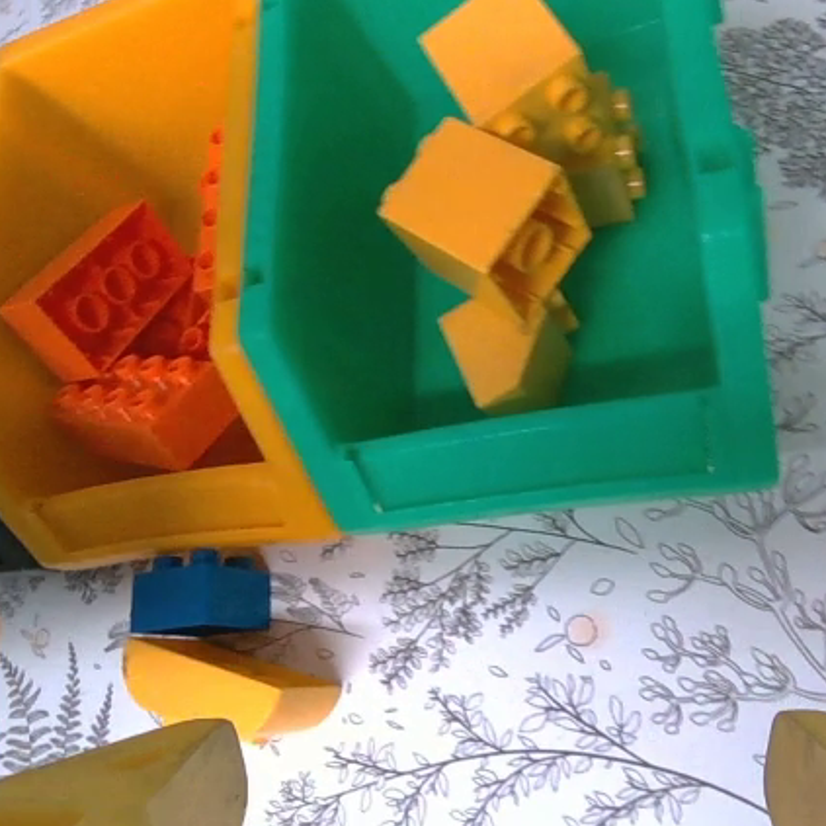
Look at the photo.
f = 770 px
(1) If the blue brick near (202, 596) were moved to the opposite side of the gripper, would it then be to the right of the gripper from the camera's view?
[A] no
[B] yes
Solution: [B]
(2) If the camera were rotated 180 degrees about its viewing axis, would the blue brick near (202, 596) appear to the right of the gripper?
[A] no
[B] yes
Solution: [B]
